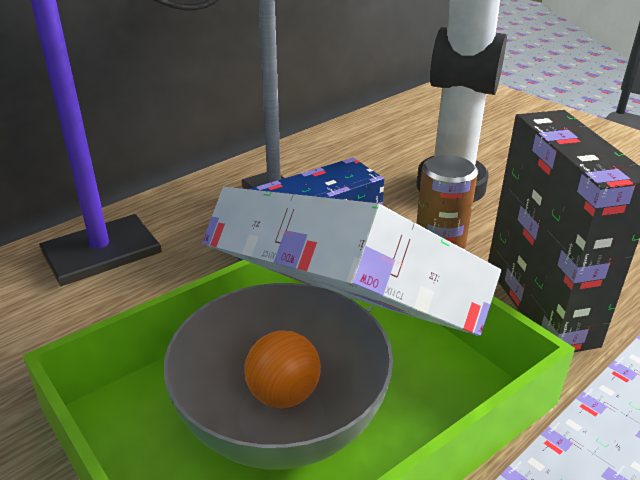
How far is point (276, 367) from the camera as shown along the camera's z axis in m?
0.58

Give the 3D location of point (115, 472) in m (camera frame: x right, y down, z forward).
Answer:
(-0.178, 0.203, 0.565)

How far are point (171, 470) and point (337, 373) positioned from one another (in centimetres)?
17.8

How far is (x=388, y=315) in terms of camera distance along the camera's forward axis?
735 millimetres

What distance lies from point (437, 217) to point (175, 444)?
1.308 feet

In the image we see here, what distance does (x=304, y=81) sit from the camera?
3.740 ft

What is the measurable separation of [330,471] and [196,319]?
0.18m

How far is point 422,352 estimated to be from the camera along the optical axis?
0.69 m

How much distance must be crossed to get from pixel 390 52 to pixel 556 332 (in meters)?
0.76

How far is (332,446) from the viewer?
508 millimetres

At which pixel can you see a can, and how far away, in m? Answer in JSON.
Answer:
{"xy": [447, 197], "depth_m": 0.766}

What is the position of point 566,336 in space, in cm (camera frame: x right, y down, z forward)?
(25.6, 10.0, 67.3)

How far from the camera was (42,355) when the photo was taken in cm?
58.4

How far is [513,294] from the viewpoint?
0.76 m

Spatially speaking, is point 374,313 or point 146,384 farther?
point 374,313

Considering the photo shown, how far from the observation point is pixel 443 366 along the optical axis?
0.67 m

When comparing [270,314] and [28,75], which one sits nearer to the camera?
[270,314]

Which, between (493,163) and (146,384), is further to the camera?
(493,163)
